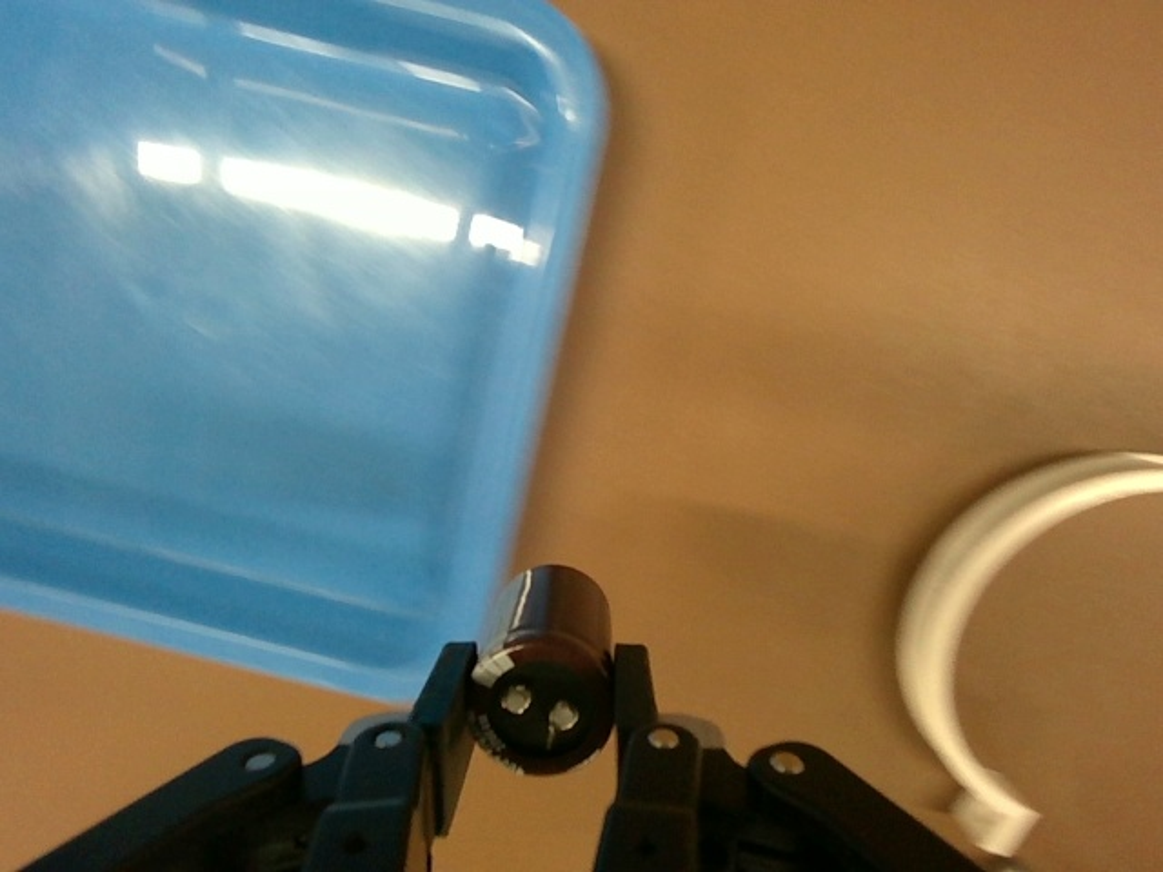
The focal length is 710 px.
> The capacitor at (546, 627) less wide than 1.2 cm?
A) No
B) Yes
A) No
> between the blue tray at (275, 364) and the capacitor at (546, 627) which is further from camera
A) the capacitor
B) the blue tray
B) the blue tray
> Along whichever side is longest, how long is the capacitor at (546, 627)?
A) 3 cm
B) 5 cm
B) 5 cm
